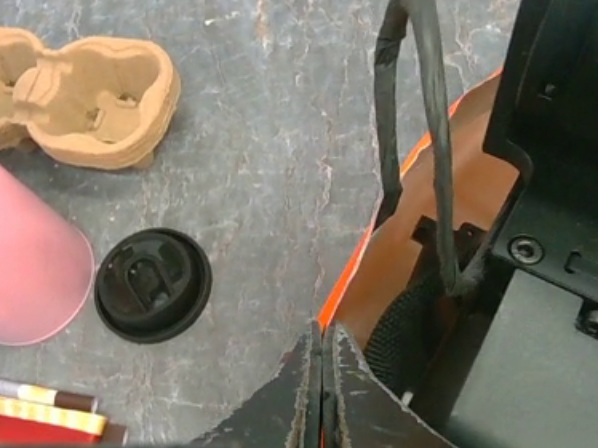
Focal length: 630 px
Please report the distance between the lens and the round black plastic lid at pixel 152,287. Estimated at 45.3 cm.
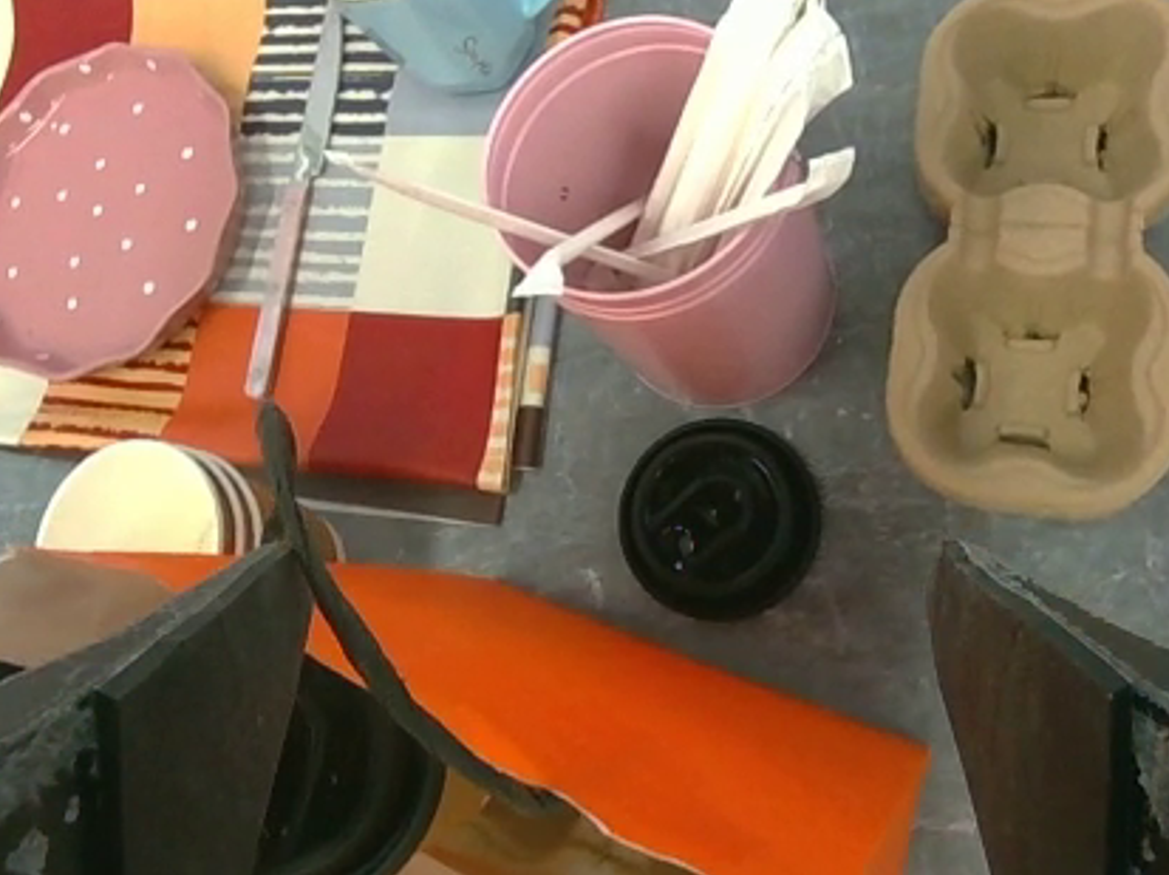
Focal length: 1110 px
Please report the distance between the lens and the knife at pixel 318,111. Estimated at 60.0 cm.
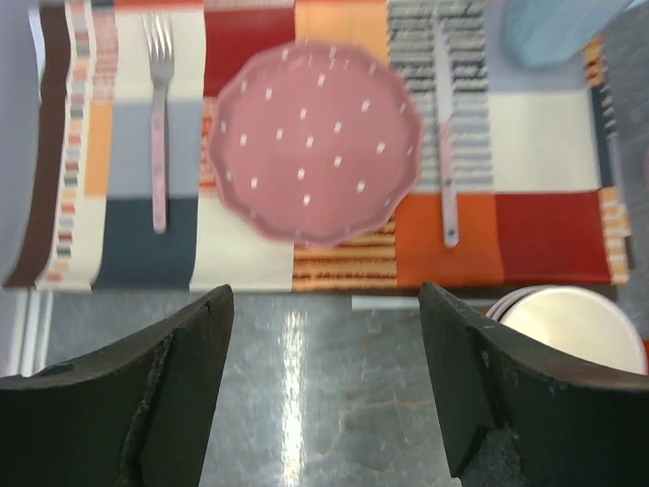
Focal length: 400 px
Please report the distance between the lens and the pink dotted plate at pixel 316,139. Estimated at 37.1 cm.
